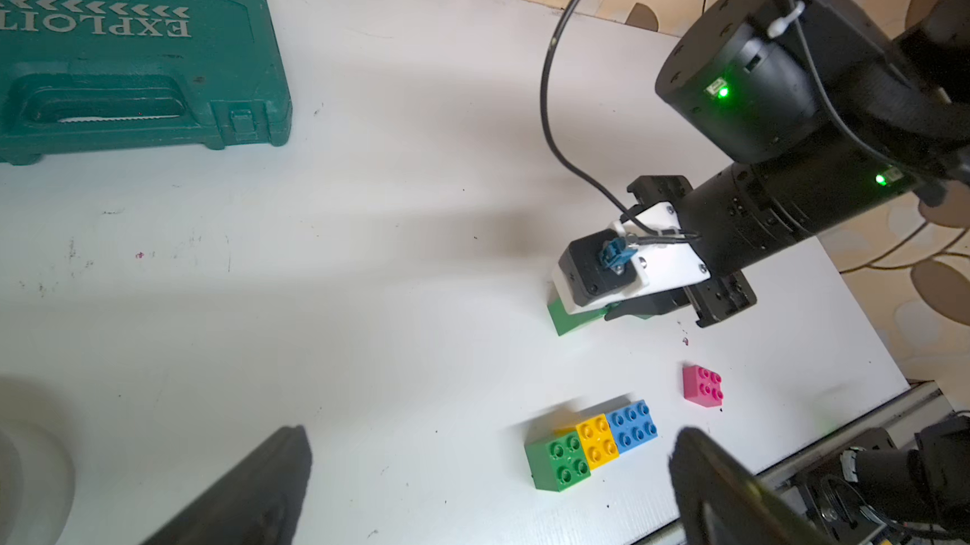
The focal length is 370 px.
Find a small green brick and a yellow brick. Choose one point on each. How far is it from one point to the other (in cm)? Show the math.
Small green brick: at (556, 462), depth ~ 28.3 cm
Yellow brick: at (594, 429), depth ~ 30.3 cm
Offset in the image plane ~ 3.7 cm
Depth offset = 30.3 - 28.3 = 2.0 cm
Total distance = sqrt(offset in the image plane**2 + depth offset**2) = sqrt(3.7**2 + 2.0**2) = 4.2 cm
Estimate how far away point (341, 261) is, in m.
0.33
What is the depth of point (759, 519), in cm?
6.5
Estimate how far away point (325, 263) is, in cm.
32.3
